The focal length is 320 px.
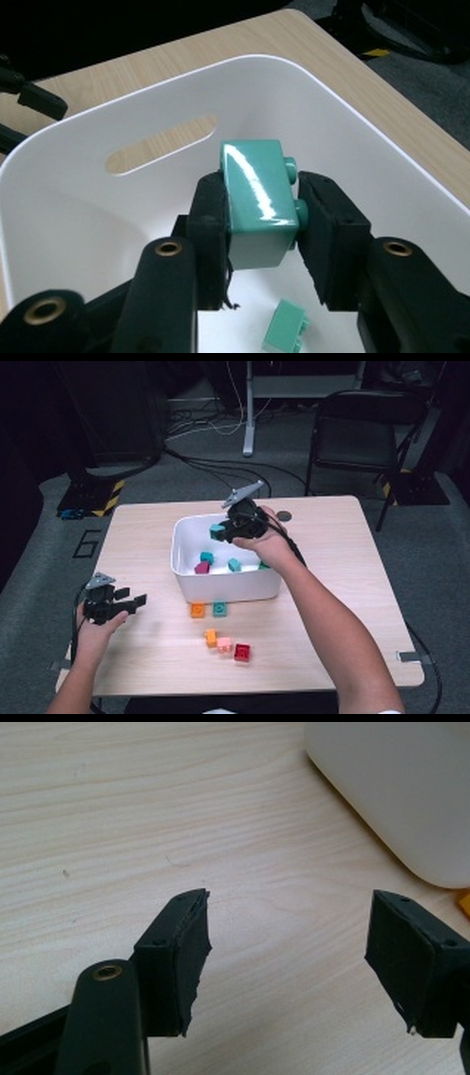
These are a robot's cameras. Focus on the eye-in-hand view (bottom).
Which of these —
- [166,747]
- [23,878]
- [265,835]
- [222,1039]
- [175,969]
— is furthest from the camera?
[166,747]

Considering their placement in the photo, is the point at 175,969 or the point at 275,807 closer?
the point at 175,969

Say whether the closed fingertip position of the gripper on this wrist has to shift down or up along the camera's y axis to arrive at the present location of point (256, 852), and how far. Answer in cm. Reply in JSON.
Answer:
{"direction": "up", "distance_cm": 3.5}

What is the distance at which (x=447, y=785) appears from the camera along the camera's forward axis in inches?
5.55

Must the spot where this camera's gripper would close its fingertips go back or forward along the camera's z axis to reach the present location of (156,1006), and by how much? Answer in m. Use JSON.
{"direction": "back", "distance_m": 0.040}

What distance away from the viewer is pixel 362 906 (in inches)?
6.86

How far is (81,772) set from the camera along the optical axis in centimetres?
21.2

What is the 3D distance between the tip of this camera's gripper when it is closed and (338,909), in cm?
7.1

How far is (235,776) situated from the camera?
223 mm

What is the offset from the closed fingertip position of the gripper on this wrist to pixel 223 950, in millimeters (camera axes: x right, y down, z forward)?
(-25, 18, 42)

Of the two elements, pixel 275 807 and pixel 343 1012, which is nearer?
pixel 343 1012

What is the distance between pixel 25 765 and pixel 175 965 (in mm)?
208

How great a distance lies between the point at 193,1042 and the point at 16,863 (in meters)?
0.127

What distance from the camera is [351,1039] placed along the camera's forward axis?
0.137m

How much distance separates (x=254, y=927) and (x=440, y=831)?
0.107 m

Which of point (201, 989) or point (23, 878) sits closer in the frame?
point (201, 989)

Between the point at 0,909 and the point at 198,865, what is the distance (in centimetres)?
9.5

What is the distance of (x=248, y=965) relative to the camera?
152 millimetres

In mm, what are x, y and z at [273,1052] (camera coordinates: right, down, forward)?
(16, 64, 132)

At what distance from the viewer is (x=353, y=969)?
15.4 centimetres

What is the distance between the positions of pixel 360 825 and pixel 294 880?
2.76 inches

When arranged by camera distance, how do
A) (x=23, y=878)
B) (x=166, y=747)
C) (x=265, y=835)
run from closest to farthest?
1. (x=23, y=878)
2. (x=265, y=835)
3. (x=166, y=747)

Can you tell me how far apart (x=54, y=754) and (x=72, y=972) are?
15.4 cm

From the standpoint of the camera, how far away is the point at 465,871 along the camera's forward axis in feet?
0.522

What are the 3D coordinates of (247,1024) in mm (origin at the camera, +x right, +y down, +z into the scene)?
(6, 54, 137)

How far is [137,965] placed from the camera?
0.071 m

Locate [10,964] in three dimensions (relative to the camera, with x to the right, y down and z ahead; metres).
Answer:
(-0.095, 0.028, 0.144)
